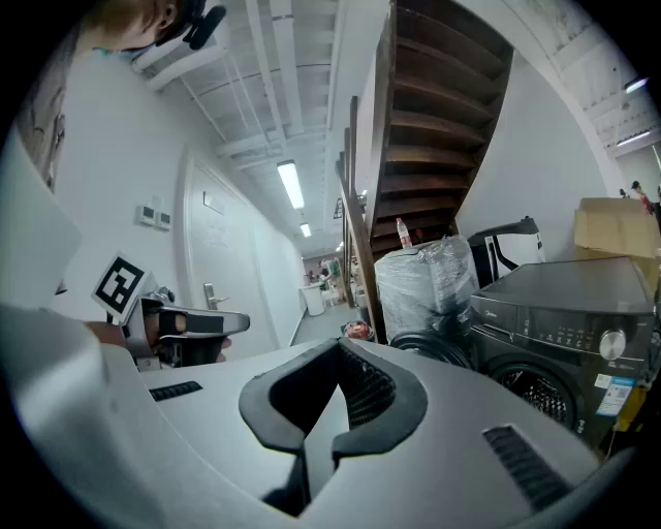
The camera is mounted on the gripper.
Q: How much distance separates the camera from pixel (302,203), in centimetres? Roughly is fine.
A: Maybe 243 centimetres.
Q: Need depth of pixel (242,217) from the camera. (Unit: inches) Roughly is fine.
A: Somewhere near 62 inches.
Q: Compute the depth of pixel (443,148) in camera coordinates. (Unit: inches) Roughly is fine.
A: Estimated at 42 inches.
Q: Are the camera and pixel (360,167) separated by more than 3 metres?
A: No.
